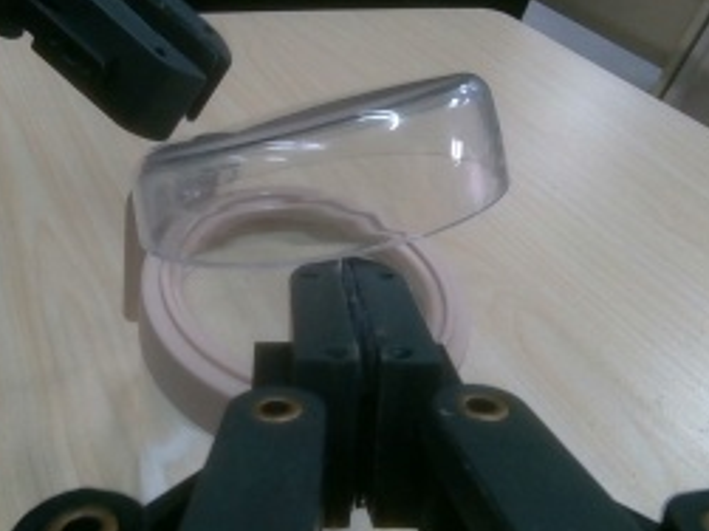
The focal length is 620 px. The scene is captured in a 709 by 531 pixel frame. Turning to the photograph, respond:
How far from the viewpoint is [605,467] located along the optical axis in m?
0.248

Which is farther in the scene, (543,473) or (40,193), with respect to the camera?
(40,193)

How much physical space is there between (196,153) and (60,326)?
123mm

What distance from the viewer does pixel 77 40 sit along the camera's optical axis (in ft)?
0.462

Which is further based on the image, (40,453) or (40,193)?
(40,193)

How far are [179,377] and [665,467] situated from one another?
21.3 cm

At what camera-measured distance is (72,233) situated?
27.8cm

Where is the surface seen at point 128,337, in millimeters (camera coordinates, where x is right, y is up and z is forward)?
(-91, -29, 240)

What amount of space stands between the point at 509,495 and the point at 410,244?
0.110 m

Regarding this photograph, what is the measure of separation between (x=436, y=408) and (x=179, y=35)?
0.129 metres

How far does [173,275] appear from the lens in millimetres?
137

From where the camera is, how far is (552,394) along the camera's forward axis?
0.887ft

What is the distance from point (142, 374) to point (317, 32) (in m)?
0.397

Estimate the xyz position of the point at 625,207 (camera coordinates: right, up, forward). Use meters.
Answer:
(0.171, 0.037, 0.413)

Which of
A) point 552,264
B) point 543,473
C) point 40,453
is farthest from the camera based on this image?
point 552,264

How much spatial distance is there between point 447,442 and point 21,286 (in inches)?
9.23

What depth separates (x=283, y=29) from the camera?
0.524m

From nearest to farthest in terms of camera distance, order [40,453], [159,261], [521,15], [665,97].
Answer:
[159,261] → [40,453] → [521,15] → [665,97]

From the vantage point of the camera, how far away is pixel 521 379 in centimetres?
27.2

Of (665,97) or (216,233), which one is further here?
(665,97)

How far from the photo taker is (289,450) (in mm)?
62

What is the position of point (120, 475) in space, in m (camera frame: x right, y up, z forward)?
(-0.077, -0.069, 0.195)

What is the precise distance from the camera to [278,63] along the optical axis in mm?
471
